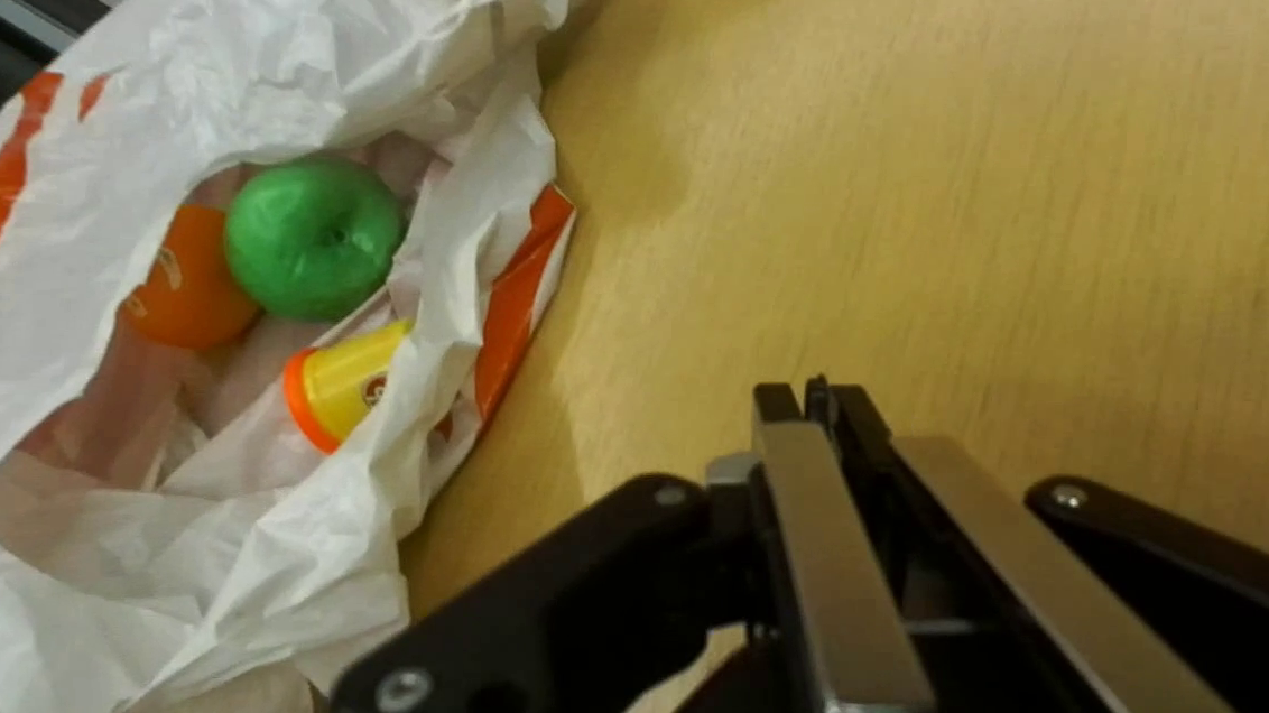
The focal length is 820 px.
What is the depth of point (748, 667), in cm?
8.8
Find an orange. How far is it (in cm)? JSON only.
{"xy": [191, 281], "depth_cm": 41.8}
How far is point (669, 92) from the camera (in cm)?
38.4
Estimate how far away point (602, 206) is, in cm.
37.7
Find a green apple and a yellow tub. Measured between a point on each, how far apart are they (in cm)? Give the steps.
Green apple: pixel (315, 242), depth ≈ 37.1 cm
Yellow tub: pixel (359, 377), depth ≈ 34.9 cm
Difference in the image plane ≈ 6.5 cm
Depth difference = 37.1 − 34.9 = 2.2 cm
Distance = √(difference in the image plane² + depth difference²) = √(6.5² + 2.2²) = 6.9 cm
